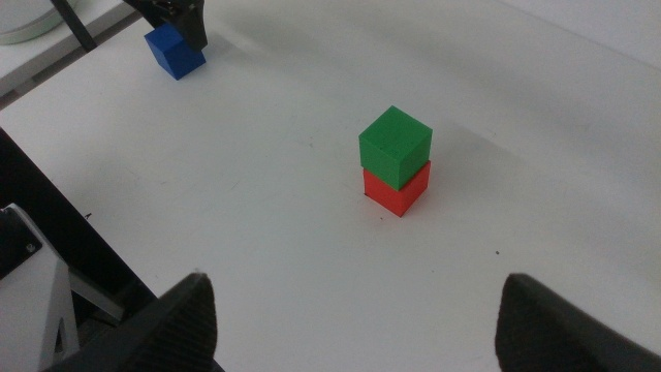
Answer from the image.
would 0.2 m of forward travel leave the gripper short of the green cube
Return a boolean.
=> True
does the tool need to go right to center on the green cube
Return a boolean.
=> True
